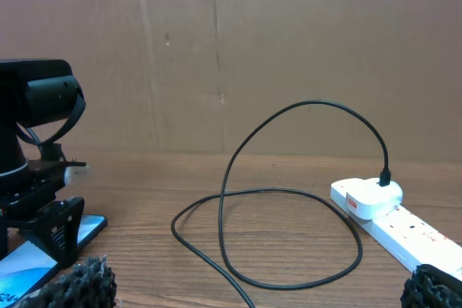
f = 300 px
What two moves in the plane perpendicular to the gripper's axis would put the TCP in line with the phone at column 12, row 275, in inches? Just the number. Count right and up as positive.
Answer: -11.1, -6.9
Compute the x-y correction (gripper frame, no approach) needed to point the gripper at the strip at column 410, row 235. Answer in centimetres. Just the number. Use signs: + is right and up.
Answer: +16.7, -14.9
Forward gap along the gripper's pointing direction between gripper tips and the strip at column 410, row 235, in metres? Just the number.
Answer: 0.219
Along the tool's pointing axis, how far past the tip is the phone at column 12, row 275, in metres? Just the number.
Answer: 0.178
